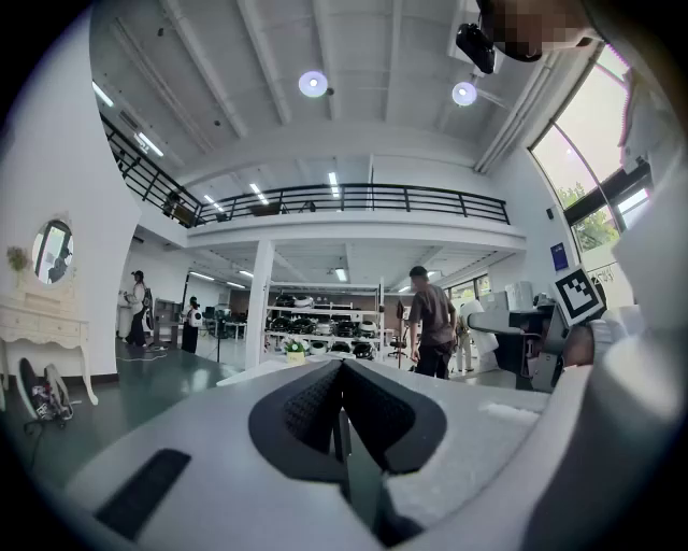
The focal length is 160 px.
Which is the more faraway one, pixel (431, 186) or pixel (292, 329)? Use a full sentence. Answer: Of pixel (431, 186) and pixel (292, 329), the one farther from the camera is pixel (431, 186).
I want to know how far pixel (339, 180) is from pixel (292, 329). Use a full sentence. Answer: The distance of pixel (339, 180) from pixel (292, 329) is about 577 cm.
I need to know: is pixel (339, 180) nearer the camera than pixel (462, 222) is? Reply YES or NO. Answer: NO
